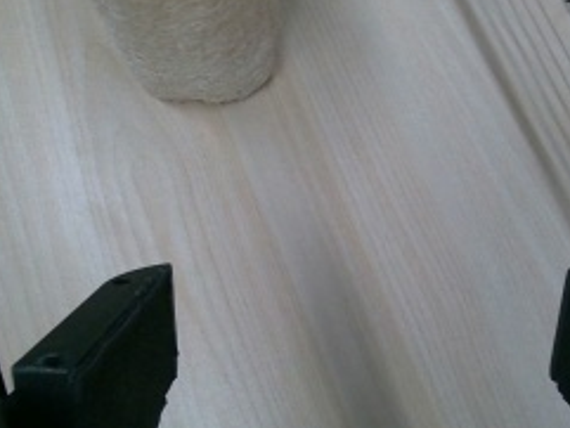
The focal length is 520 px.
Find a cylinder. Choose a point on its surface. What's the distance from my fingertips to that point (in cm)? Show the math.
Where the fingertips would meet: at (354, 285), depth: about 11.2 cm
Cylinder: at (192, 31), depth: about 15.3 cm
Ahead = object depth - fingertip depth = 15.3 - 11.2 = 4.1 cm
Right of the fingertips: about -4.5 cm
Down from the fingertips: about -7.3 cm
Distance = sqrt(ahead^2 + right^2 + down^2) = sqrt(4.1^2 + (-4.5)^2 + (-7.3)^2) = 9.5 cm
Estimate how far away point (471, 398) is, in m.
0.17
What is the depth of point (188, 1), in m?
0.14
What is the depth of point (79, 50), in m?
0.20
